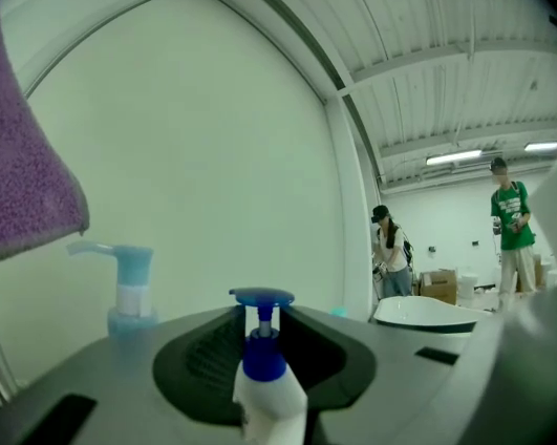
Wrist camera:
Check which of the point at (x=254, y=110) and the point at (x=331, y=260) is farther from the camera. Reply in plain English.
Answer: Probably the point at (x=331, y=260).
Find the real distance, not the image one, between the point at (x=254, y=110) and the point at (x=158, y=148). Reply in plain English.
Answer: Roughly 42.3 cm in a straight line.
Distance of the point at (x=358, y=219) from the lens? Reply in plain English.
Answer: The camera is 112.6 cm from the point at (x=358, y=219).
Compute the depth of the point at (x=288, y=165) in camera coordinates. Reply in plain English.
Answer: Roughly 68.3 cm.
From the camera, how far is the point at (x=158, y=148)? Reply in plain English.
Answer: Estimated at 27.4 cm.
